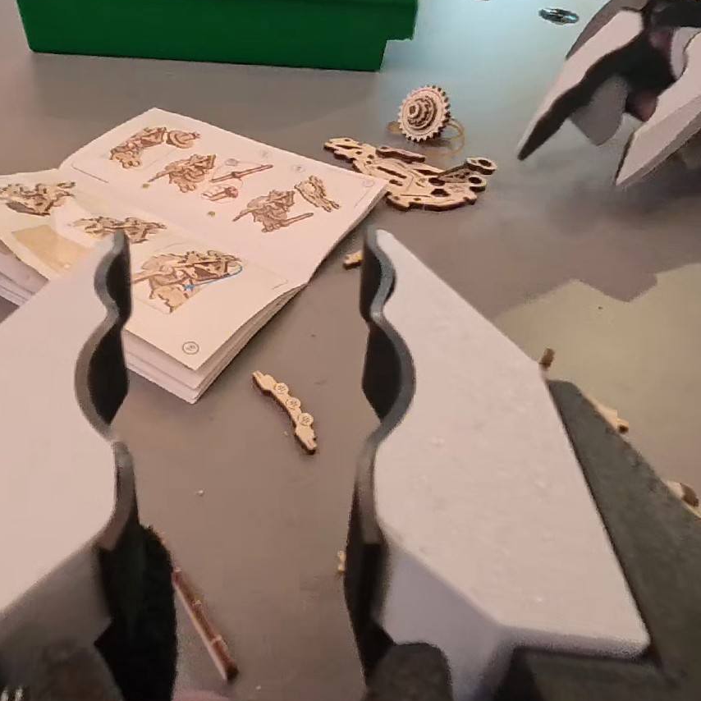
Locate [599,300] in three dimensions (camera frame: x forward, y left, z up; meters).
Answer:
(0.333, -0.112, 0.026)

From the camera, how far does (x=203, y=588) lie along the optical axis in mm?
204

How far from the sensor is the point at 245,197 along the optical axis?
0.341 meters

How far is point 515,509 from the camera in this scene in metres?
0.079

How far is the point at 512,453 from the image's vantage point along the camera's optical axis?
86mm

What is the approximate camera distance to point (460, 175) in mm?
385

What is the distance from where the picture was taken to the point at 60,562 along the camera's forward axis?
2.57 inches

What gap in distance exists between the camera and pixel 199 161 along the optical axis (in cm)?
35.9

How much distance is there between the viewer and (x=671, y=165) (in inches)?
17.25

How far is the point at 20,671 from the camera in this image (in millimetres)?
63
